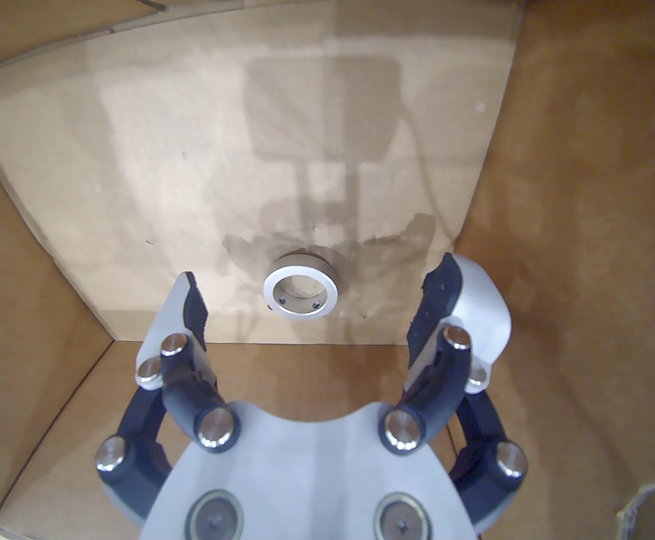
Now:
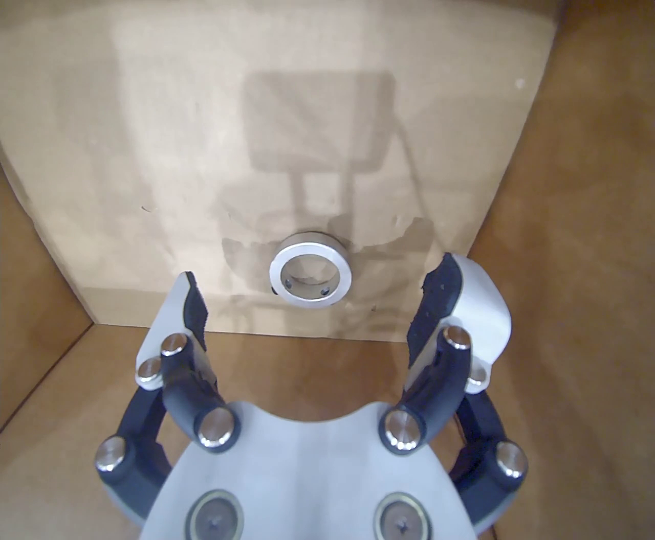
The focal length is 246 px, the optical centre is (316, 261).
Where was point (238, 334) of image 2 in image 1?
[241, 344]
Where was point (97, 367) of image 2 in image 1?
[119, 381]
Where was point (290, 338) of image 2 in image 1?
[291, 346]
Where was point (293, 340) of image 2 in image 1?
[294, 347]
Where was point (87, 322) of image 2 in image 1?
[108, 339]
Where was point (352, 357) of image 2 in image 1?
[352, 361]
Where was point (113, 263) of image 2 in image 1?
[124, 286]
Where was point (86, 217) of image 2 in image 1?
[95, 248]
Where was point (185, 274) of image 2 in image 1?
on the gripper
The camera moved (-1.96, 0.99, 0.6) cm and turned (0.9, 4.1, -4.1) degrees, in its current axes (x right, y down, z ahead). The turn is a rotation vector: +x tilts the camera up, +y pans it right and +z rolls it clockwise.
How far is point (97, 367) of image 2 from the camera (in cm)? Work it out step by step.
Match in image 1: (119, 381)
Lens distortion: too large to triangulate
Depth ~ 17.4 cm
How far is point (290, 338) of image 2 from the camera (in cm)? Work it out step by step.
Match in image 1: (291, 346)
Lens distortion: small
Without the rotation = (291, 346) rotated by (-0.9, -4.1, 4.1) degrees = (267, 349)
Parallax in x = 267 - 290 = -23 px
Pixels from centre = 267 - 316 = -49 px
Depth = (focal length * move right - pixels from centre * move ahead) / parallax = (246 * (-1.96) - (-49) * 0.6) / (-23) = (-482.16 - (-29.4)) / (-23) = -452.76 / (-23) = 19.7 cm
